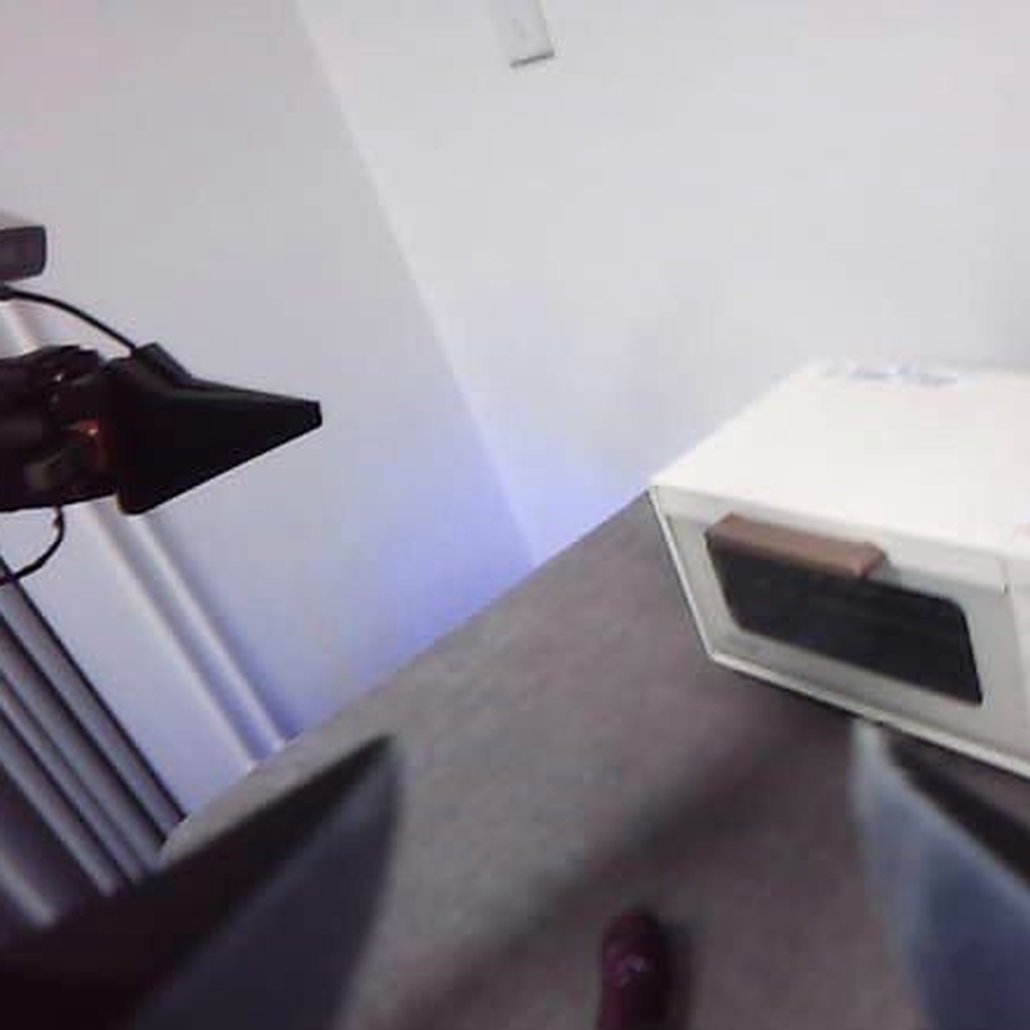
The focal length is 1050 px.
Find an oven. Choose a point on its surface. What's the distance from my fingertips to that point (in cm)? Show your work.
Where the fingertips would meet: at (638, 760), depth ≈ 13.4 cm
Oven: at (970, 585), depth ≈ 59.9 cm
Forward = object depth - fingertip depth = 59.9 - 13.4 = 46.5 cm
Right of the fingertips ≈ 18.8 cm
Down from the fingertips ≈ -1.0 cm
Total distance = √(forward² + right² + down²) = √(46.5² + 18.8² + (-1.0)²) = 50.2 cm
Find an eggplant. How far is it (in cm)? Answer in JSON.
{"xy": [629, 951], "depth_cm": 63.6}
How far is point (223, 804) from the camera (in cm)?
94.8
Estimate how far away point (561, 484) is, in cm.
158.7
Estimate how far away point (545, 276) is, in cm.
129.9
